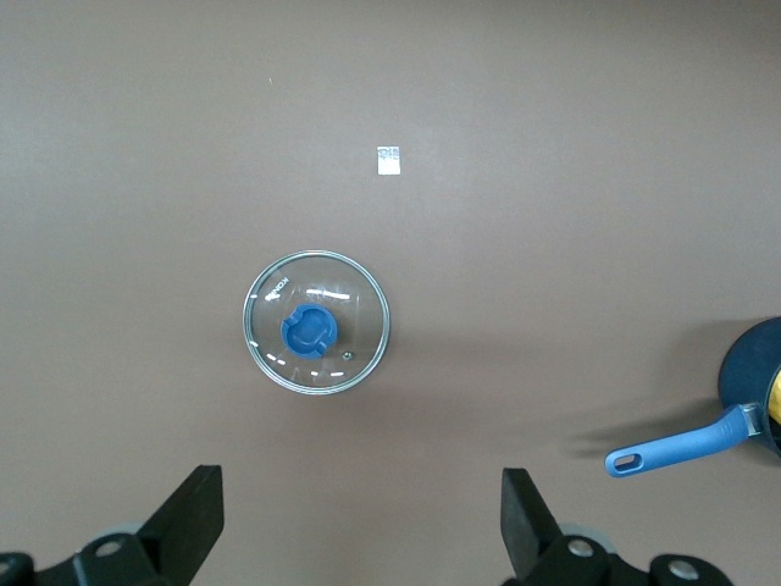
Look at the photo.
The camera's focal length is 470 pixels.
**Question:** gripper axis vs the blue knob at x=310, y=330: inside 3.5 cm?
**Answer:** Nope.

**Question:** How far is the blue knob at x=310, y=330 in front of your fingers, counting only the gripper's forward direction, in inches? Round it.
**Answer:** I'd say 14 in.

